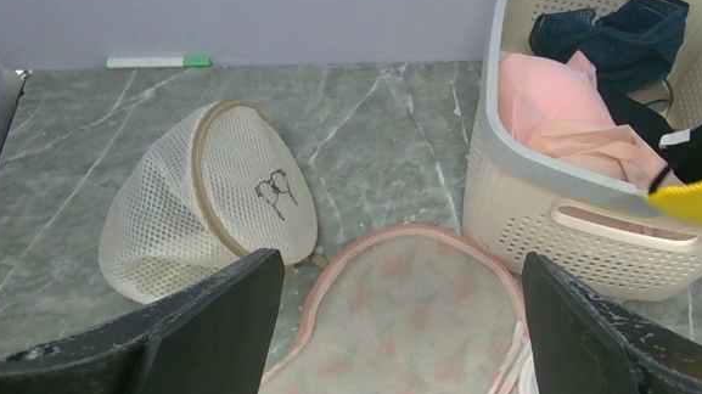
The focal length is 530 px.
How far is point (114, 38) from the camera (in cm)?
61.4
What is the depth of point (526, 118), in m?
0.480
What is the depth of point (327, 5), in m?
0.619
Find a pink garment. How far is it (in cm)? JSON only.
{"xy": [555, 107], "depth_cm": 48.9}
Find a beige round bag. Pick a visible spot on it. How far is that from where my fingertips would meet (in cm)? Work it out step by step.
Where the fingertips would meet: pixel (401, 262), depth: about 14.9 cm
Beige round bag: pixel (213, 197), depth: about 41.2 cm
Ahead = object depth - fingertip depth = 41.2 - 14.9 = 26.3 cm
Right of the fingertips: about -15.9 cm
Down from the fingertips: about -2.0 cm
Total distance = sqrt(ahead^2 + right^2 + down^2) = sqrt(26.3^2 + (-15.9)^2 + (-2.0)^2) = 30.8 cm
